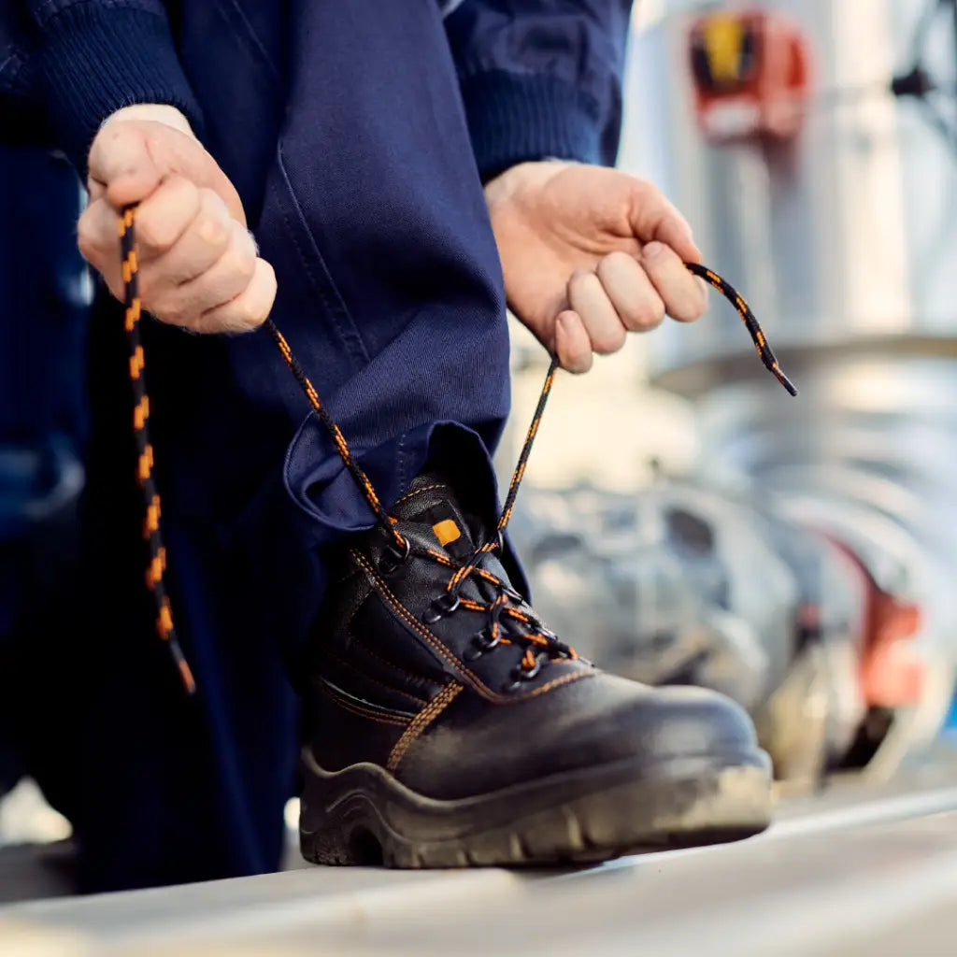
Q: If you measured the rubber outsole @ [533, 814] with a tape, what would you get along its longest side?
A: 28.5 centimeters.
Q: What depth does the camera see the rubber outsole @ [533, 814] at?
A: 109.2 centimeters.
